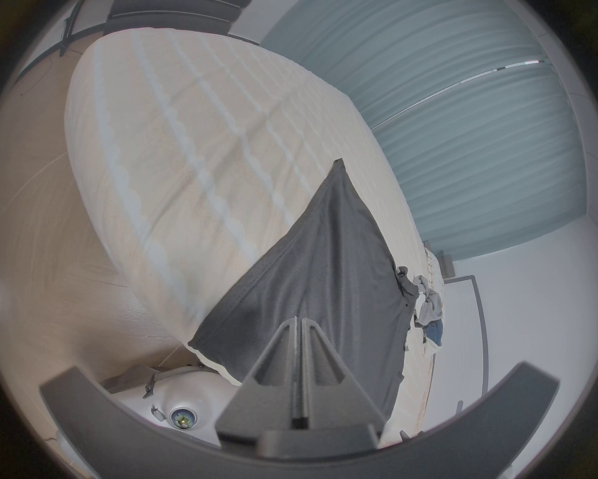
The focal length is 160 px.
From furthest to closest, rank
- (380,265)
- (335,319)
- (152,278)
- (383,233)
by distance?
(383,233) > (380,265) > (335,319) > (152,278)

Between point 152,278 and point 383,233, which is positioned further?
point 383,233

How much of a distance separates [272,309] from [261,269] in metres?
0.044

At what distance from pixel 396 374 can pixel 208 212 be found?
2.047 feet

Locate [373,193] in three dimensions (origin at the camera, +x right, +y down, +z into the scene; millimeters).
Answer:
(260, -160, 521)

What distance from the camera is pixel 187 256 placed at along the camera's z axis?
0.411 ft

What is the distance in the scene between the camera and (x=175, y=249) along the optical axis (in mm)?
119

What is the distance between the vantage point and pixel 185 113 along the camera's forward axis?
140mm

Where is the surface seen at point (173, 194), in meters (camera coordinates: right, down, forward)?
(-0.116, -0.042, 0.124)

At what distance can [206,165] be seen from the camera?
151mm

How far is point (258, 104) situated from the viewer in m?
0.233

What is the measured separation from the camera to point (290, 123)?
0.283 metres

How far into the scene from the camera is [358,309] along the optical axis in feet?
0.910

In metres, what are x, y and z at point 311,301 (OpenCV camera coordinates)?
(0.016, 0.080, 0.202)

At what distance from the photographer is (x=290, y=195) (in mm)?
231

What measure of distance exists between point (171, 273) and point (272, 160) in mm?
195

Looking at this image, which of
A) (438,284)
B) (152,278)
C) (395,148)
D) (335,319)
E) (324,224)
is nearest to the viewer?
(152,278)

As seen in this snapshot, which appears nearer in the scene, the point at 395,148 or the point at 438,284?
the point at 438,284

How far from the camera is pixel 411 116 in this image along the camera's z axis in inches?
38.38

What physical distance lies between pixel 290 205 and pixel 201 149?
13.4 centimetres

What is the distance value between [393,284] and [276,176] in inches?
17.70

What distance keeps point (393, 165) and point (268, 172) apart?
5.023 ft

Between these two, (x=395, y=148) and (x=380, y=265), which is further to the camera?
(x=395, y=148)
